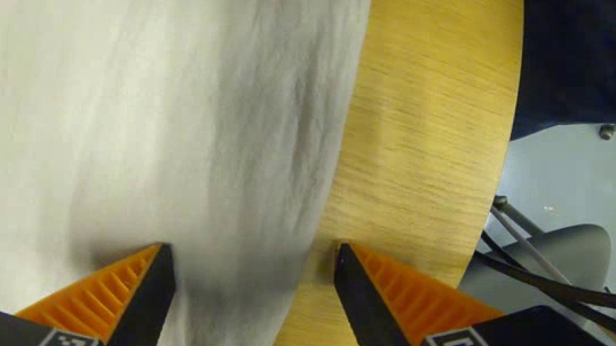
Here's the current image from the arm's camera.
- Under 90mm from the camera, the wooden table at (439,28)?
- no
- Let me know the depth of the point at (241,272).
- about 155mm
- Who's farther from the camera here, the point at (85,80) or the point at (380,174)?
- the point at (380,174)
